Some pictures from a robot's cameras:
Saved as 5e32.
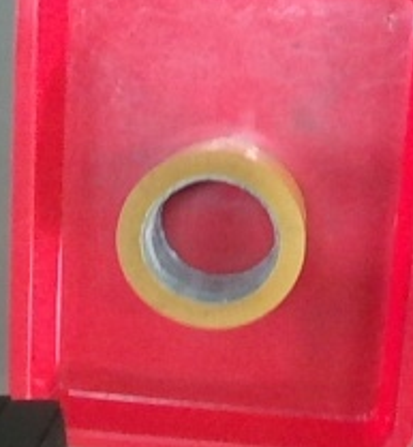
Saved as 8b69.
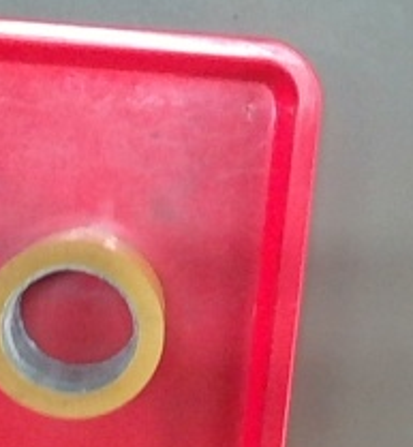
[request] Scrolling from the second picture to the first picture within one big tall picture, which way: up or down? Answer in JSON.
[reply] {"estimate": "down"}
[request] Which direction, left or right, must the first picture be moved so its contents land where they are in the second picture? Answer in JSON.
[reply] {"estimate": "left"}
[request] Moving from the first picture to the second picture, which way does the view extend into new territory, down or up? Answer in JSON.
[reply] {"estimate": "up"}
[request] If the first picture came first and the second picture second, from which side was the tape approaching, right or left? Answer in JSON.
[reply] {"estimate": "right"}
